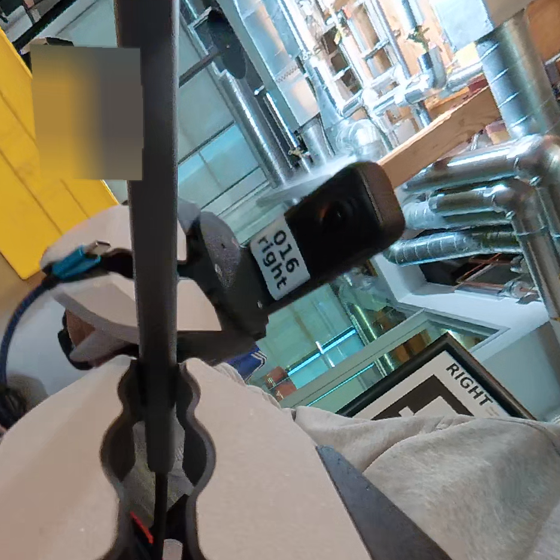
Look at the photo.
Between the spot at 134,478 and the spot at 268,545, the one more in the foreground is the spot at 268,545.
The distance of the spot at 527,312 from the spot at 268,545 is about 3.83 m.
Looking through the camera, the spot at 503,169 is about 2.90 m away.
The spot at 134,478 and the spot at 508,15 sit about 2.95 m from each other.
